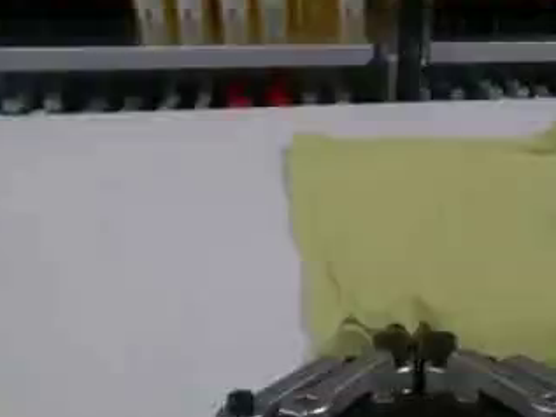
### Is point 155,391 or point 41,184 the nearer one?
When point 155,391 and point 41,184 are compared by distance to the camera, the closer is point 155,391.

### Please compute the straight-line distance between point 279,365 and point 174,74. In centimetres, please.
Measured in 3D, the distance from point 279,365 to point 174,74 is 111.0 cm.

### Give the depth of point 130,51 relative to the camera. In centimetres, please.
The estimated depth of point 130,51 from the camera is 107.2 cm.

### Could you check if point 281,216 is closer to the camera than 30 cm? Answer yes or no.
No.

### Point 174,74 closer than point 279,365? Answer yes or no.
No.

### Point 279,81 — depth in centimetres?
In camera coordinates, point 279,81 has a depth of 125.5 cm.

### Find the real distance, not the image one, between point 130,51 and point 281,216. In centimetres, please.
Between point 130,51 and point 281,216, the distance is 74.5 cm.

